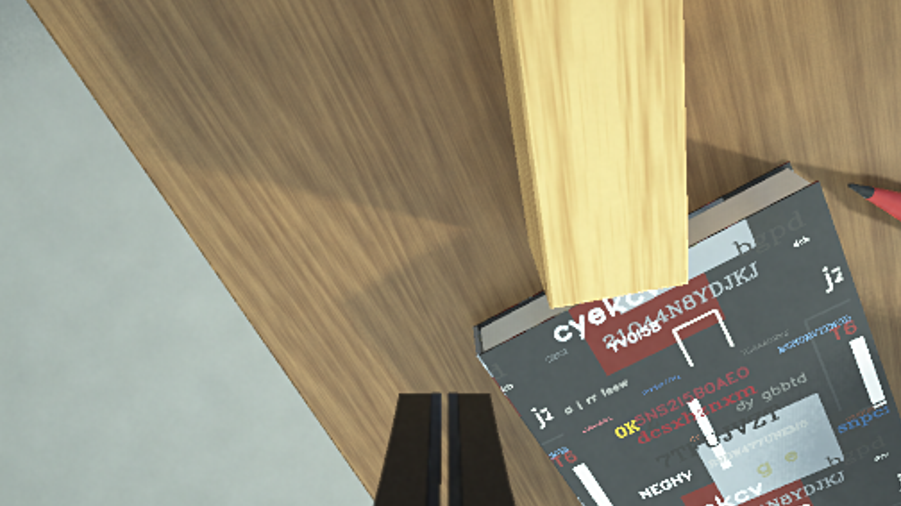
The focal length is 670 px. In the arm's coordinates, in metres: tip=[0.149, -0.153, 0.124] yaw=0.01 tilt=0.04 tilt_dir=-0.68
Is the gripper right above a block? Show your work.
Block: pixel (592, 65)
Going straight down, the gripper lands at: (432, 127)
Error right in the image ≈ 0.043 m
Error up in the image ≈ 0.032 m
Image right, in the arm's axes = (cos(yaw), sin(yaw)) = (cos(0.01), sin(0.01)) = (1.000, 0.010)
Image up, in the arm's axes = (-sin(yaw), cos(yaw)) = (-0.010, 1.000)
Move = error right * image right + error up * image up = 0.043 * (1.000, 0.010) + 0.032 * (-0.010, 1.000) = (0.043, 0.032) m
New position = tip + move = (0.149, -0.153) + (0.043, 0.032) = (0.192, -0.121) m
Length of the move = sqrt(0.043^2 + 0.032^2) = 0.054 m
Lined up (within 0.02 m)? 0.054 >= 0.02, so no
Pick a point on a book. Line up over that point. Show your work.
Book: pixel (721, 406)
Going straight down, the gripper lands at: (432, 127)
Error right in the image ≈ 0.121 m
Error up in the image ≈ -0.113 m
Image right, in the arm's axes = (cos(yaw), sin(yaw)) = (cos(0.01), sin(0.01)) = (1.000, 0.010)
Image up, in the arm's axes = (-sin(yaw), cos(yaw)) = (-0.010, 1.000)
Move = error right * image right + error up * image up = 0.121 * (1.000, 0.010) + (-0.113) * (-0.010, 1.000) = (0.122, -0.112) m
New position = tip + move = (0.149, -0.153) + (0.122, -0.112) = (0.271, -0.265) m
Length of the move = sqrt(0.122^2 + (-0.112)^2) = 0.166 m
Lined up already (within 0.02 m)? 0.166 >= 0.02, so no
